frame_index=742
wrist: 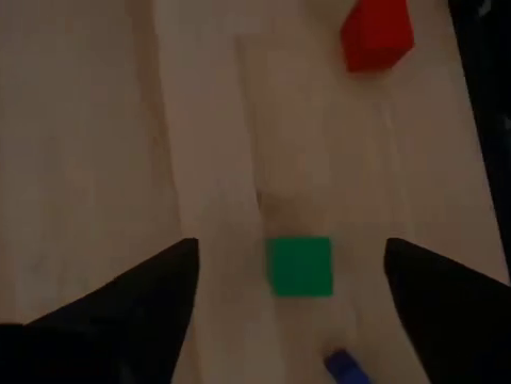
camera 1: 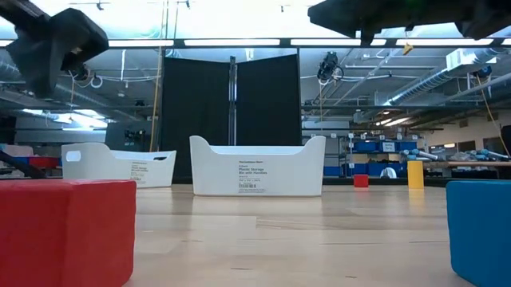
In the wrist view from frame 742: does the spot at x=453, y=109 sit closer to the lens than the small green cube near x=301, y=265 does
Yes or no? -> No
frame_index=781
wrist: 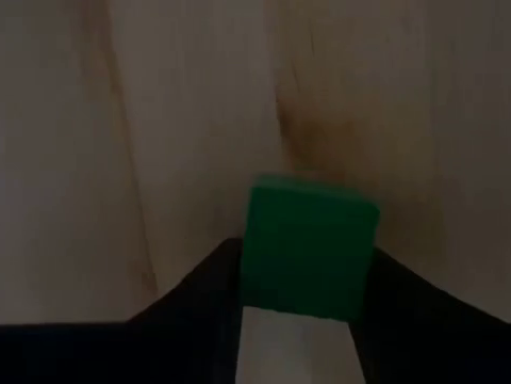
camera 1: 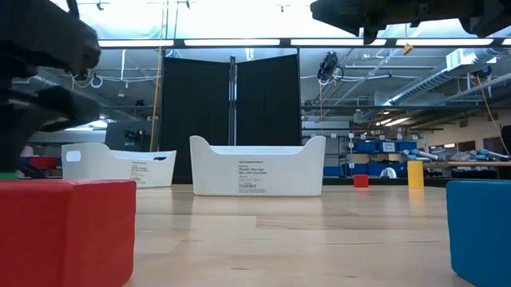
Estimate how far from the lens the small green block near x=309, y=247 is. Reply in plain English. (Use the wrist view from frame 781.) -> The small green block near x=309, y=247 sits about 7.6cm away.
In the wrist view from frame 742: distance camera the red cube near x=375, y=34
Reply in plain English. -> Estimated at 19.0cm.
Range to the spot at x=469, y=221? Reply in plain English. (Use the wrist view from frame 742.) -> I'd say 21.3cm.
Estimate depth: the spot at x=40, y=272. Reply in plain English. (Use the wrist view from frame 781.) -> 11.6cm or so.
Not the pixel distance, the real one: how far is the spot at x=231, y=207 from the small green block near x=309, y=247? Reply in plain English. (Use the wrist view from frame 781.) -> Looks like 4.0cm.
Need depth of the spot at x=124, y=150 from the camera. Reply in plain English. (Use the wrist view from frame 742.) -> Somewhere near 20.0cm.
